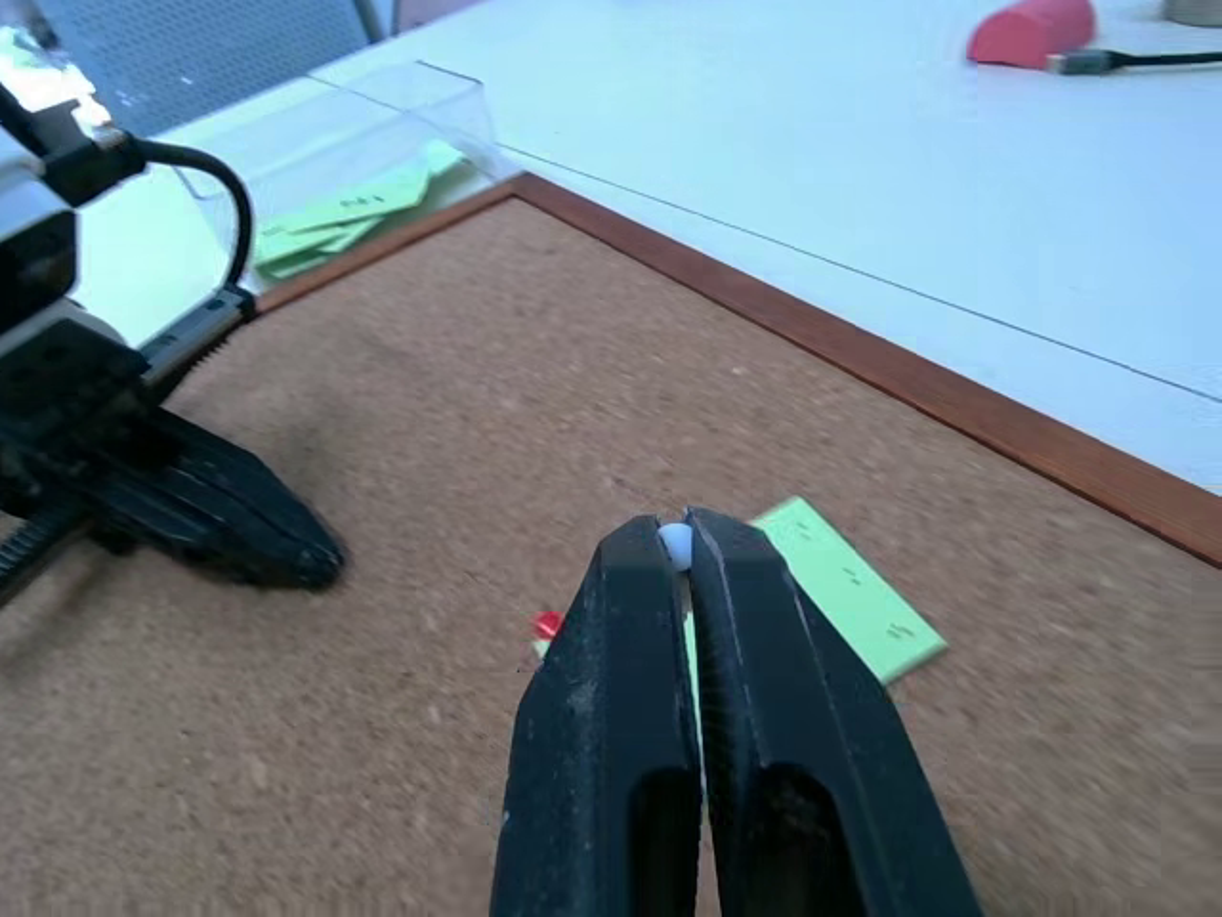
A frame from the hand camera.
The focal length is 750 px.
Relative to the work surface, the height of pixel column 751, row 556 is 9.2 cm.
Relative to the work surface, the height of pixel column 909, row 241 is 0.0 cm.
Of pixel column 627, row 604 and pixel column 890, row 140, pixel column 890, row 140 is lower.
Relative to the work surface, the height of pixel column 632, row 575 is 9.5 cm.
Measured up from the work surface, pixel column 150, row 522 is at 3.2 cm.
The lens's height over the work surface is 15.8 cm.
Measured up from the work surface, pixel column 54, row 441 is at 5.4 cm.
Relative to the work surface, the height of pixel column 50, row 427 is 5.8 cm.
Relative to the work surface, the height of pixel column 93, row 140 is 10.8 cm.
